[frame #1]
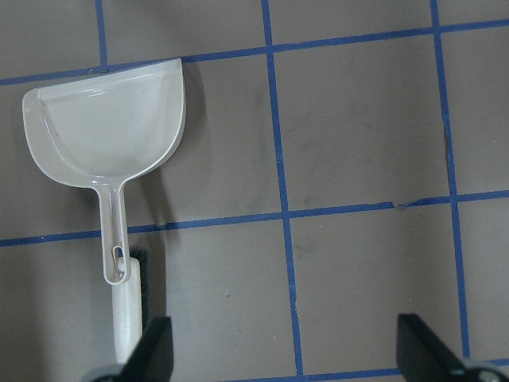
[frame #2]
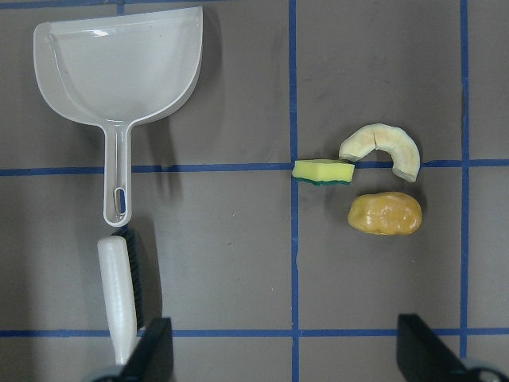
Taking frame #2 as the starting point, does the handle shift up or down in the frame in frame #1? down
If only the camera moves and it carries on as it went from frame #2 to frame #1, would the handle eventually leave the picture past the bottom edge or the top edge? the bottom edge
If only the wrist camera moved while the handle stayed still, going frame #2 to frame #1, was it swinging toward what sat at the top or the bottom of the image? the top
